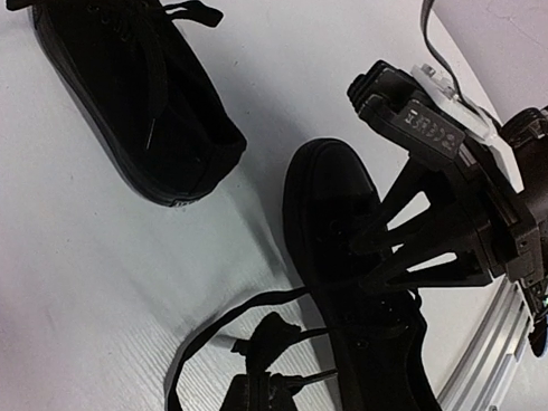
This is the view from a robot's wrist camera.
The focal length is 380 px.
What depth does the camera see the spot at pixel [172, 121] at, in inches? Approx. 8.0 in.
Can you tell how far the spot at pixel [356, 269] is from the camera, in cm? Approx. 25.6 cm.
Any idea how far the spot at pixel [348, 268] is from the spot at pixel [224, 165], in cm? Approx. 11.2 cm.
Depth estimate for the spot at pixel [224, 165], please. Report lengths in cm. Approx. 20.7 cm.
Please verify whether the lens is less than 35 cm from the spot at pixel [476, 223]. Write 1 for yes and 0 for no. 1
